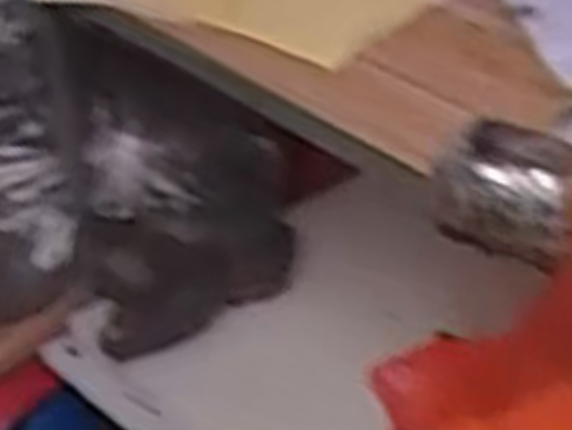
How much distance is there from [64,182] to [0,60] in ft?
0.627

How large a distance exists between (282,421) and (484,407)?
45.3 cm

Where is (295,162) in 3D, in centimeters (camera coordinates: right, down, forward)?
(1.1, -6.1, 172.2)

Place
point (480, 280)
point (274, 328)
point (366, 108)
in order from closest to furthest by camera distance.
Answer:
1. point (366, 108)
2. point (274, 328)
3. point (480, 280)

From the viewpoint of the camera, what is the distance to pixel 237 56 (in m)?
1.314

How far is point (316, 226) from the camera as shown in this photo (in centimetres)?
184.4

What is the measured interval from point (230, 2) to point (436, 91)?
0.258 m

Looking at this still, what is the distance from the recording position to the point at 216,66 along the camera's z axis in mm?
1297

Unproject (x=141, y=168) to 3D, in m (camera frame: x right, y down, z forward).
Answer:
(-0.165, -0.053, 1.671)

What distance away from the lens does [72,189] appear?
1615 mm

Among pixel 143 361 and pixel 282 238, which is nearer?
pixel 143 361

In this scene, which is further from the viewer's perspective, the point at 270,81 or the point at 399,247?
the point at 399,247

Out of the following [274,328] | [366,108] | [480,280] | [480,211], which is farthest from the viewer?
[480,280]

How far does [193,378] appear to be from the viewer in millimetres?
1541

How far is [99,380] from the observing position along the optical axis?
161.5 cm

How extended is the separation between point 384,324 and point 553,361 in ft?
2.768

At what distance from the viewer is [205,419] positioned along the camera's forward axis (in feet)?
4.991

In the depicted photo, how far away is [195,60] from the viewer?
51.58 inches

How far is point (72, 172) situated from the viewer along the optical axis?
5.280 feet

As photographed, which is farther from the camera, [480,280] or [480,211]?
[480,280]

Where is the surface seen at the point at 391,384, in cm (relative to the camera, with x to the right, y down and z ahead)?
(7.8, 12.5, 108.5)

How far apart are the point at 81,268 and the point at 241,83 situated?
0.437 m

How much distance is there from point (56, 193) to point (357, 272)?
0.422 metres
